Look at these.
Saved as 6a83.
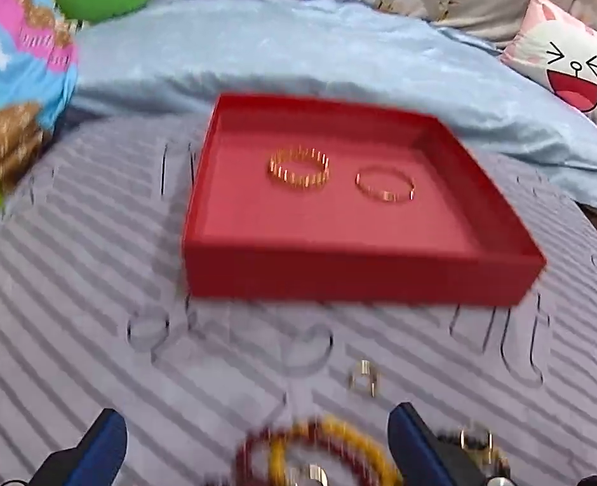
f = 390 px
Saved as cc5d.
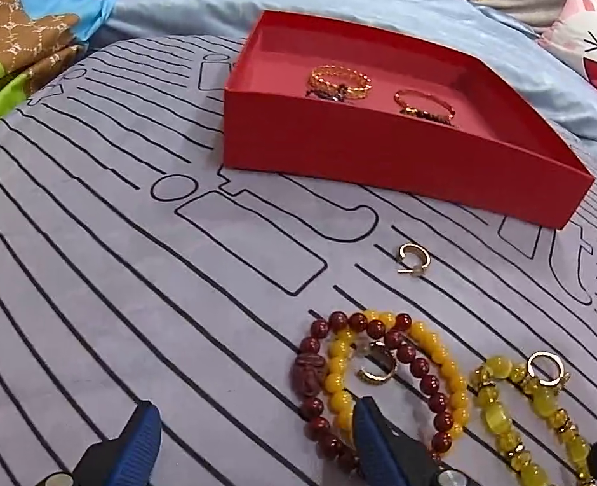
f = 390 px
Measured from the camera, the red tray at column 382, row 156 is 213 mm away.
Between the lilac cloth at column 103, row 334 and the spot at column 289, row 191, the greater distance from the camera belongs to the spot at column 289, row 191.
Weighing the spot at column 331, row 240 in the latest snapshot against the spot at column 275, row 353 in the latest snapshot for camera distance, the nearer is the spot at column 275, row 353 in the latest snapshot.
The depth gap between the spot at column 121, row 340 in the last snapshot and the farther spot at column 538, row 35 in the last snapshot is 847 mm.
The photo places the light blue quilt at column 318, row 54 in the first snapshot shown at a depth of 608 mm.
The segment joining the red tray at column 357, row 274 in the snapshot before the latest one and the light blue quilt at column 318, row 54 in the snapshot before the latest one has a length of 508 mm.
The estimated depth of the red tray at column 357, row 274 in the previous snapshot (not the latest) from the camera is 228 mm.
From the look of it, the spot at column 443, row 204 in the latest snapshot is 232 mm from the camera.
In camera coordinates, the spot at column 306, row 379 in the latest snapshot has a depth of 134 mm.
